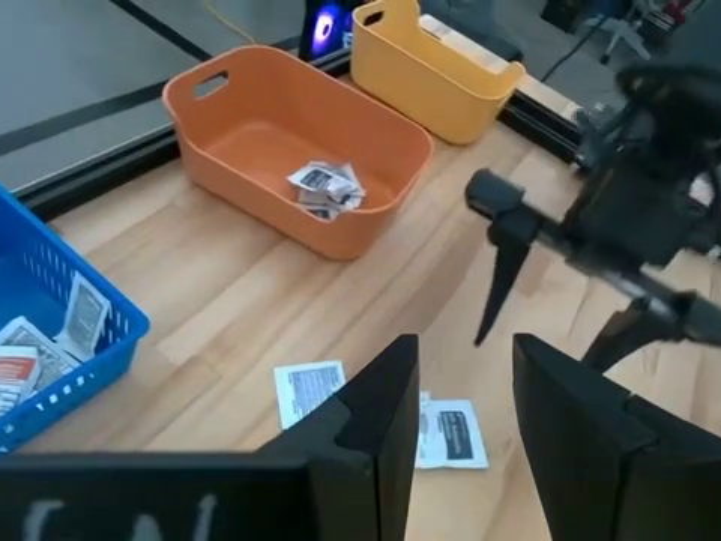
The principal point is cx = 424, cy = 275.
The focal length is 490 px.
- Express the location of the small white packet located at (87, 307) relative to the camera as a 3D vector in mm, with the axes being x right, y down, z forward.
= -202, 19, 289
